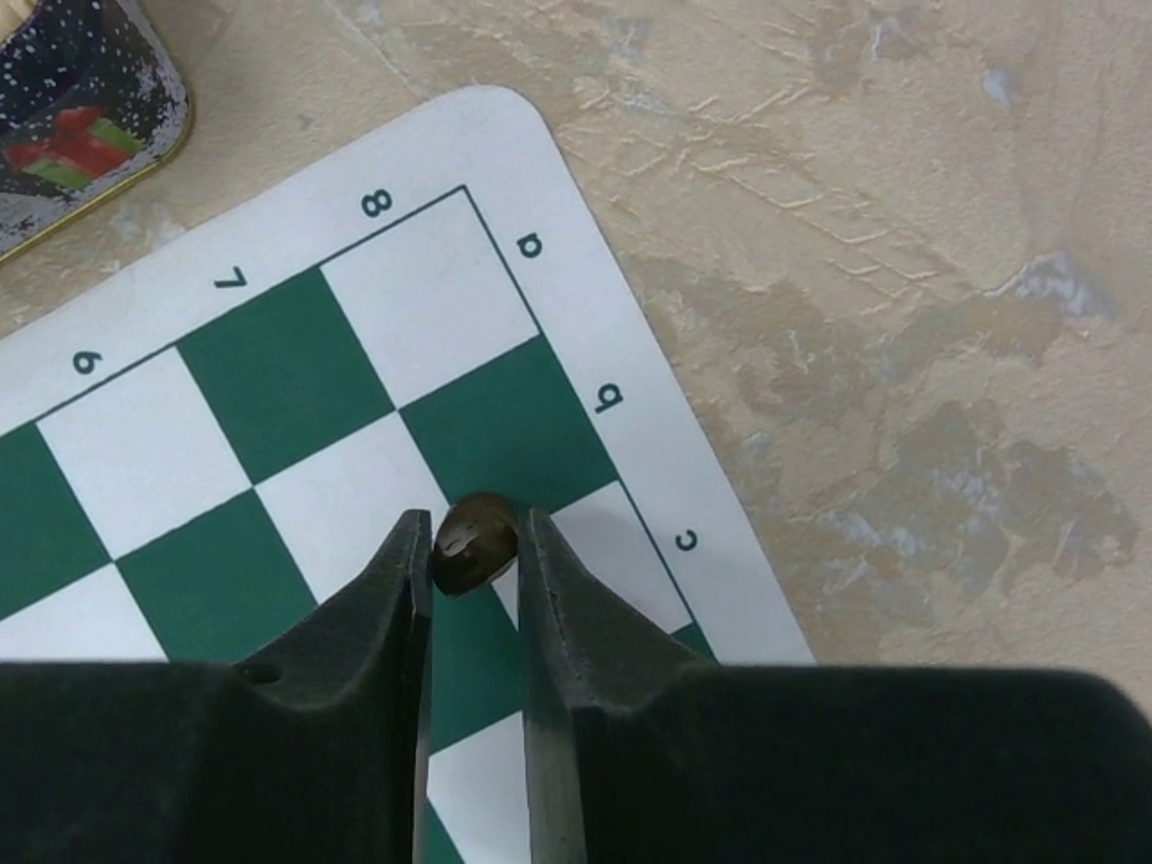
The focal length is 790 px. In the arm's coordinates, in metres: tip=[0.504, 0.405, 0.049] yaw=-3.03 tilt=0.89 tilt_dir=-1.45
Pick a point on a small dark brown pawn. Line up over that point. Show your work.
Small dark brown pawn: at (477, 531)
Where the gripper would land: (475, 524)
Offset right in the picture: about 0.001 m
Offset up in the picture: about -0.001 m
Picture right, in the arm's axes = (cos(yaw), sin(yaw)) = (cos(-3.03), sin(-3.03)) = (-0.994, -0.111)
Picture up, in the arm's axes = (-sin(yaw), cos(yaw)) = (0.111, -0.994)
Move = offset right * picture right + offset up * picture up = 0.001 * (-0.994, -0.111) + (-0.001) * (0.111, -0.994) = (-0.001, 0.001) m
Goal = tip + move = (0.504, 0.405) + (-0.001, 0.001) = (0.503, 0.406) m
Distance to move = sqrt((-0.001)^2 + 0.001^2) = 0.001 m
Lined up already (within 0.02 m)? 0.001 < 0.02, so yes
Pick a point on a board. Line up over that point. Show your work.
Board: at (371, 351)
Where the gripper would land: (475, 524)
Offset right in the picture: about -0.023 m
Offset up in the picture: about 0.036 m
Picture right, in the arm's axes = (cos(yaw), sin(yaw)) = (cos(-3.03), sin(-3.03)) = (-0.994, -0.111)
Picture up, in the arm's axes = (-sin(yaw), cos(yaw)) = (0.111, -0.994)
Move = offset right * picture right + offset up * picture up = -0.023 * (-0.994, -0.111) + 0.036 * (0.111, -0.994) = (0.027, -0.033) m
Goal = tip + move = (0.504, 0.405) + (0.027, -0.033) = (0.531, 0.372) m
Distance to move = sqrt(0.027^2 + (-0.033)^2) = 0.043 m
Lined up already (within 0.02 m)? 0.043 >= 0.02, so no
